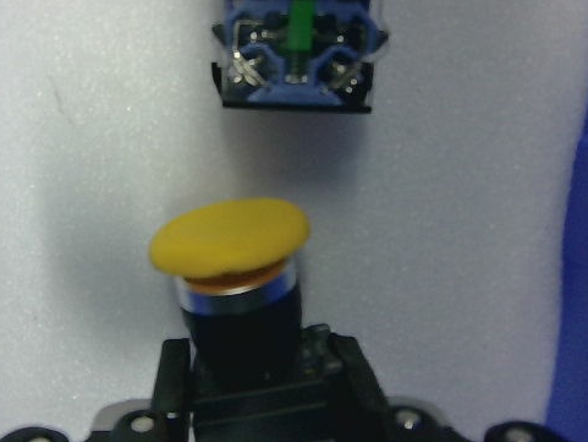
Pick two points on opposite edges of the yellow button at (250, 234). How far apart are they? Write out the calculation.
Actual size ~ 3.9 cm
Edges: (150, 249), (308, 226)
Size in pixels = sqrt((308 - 150)**2 + (249 - 226)**2) = 160 px
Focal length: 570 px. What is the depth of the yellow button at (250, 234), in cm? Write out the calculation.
Distance = focal length * actual size / size in pixels = 570 * 3.9 / 160 = 13.9 cm
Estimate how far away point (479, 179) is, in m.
0.154
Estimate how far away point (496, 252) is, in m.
0.158
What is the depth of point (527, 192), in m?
0.155
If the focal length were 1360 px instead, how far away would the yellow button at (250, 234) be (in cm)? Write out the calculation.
Distance = focal length * actual size / size in pixels = 1360 * 3.9 / 160 = 33.1 cm
